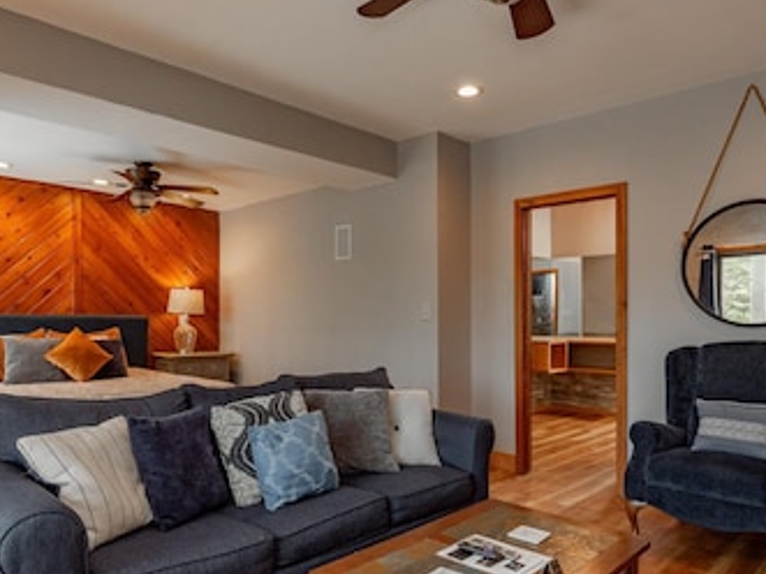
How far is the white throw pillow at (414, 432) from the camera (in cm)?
304.1
